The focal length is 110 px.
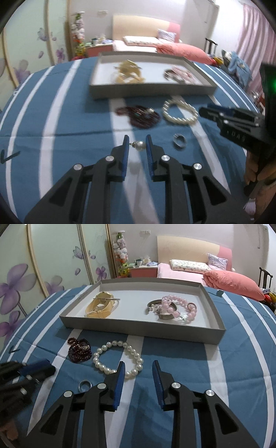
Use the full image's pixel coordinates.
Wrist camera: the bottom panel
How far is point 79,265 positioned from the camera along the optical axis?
1103mm

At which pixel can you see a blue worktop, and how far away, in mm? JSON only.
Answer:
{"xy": [185, 356], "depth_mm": 158}

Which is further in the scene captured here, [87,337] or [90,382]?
[87,337]

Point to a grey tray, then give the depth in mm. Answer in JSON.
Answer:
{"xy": [139, 330], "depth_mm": 182}

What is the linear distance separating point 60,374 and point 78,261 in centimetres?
148.3

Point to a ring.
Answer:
(85, 385)

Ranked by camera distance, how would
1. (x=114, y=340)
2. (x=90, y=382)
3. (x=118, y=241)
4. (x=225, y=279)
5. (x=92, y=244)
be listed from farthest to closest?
1. (x=118, y=241)
2. (x=92, y=244)
3. (x=225, y=279)
4. (x=114, y=340)
5. (x=90, y=382)

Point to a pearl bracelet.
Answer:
(119,359)

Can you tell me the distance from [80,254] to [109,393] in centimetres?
163.8

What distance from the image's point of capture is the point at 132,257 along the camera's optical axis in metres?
1.811

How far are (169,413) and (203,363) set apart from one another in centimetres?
8.6

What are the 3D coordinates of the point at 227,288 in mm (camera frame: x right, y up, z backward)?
(843, 450, -769)

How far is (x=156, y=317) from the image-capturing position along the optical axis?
224 mm

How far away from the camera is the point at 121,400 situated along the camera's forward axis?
0.123 m

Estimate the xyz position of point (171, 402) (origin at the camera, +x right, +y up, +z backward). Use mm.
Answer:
(21, -43, -62)

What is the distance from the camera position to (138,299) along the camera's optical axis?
28.1 centimetres

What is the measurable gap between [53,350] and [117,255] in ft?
6.859

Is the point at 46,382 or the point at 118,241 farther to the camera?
the point at 118,241

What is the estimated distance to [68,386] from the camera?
13.7 cm

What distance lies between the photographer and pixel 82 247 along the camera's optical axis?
1.026 metres

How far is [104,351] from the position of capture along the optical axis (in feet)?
0.585
